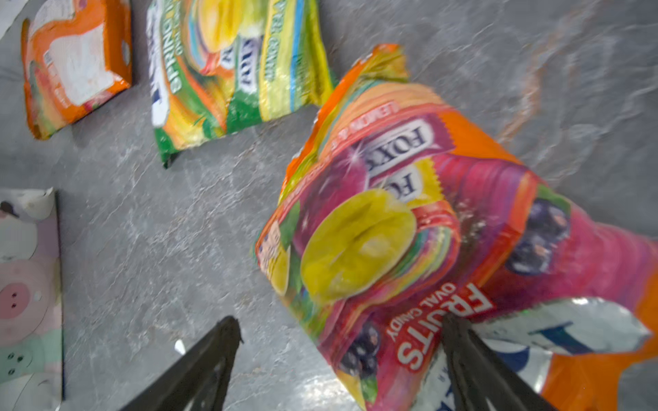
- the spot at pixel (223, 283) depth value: 16 cm.
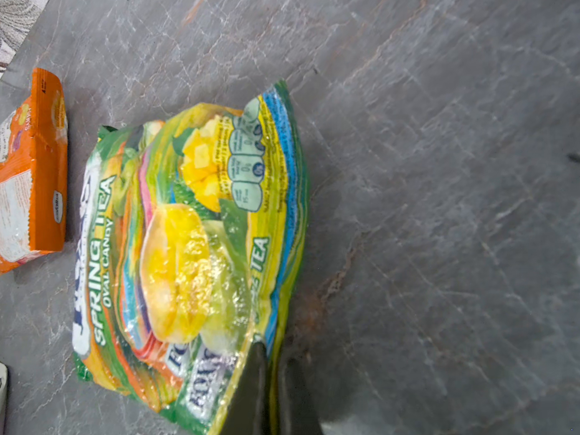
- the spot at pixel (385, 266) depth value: 10 cm.
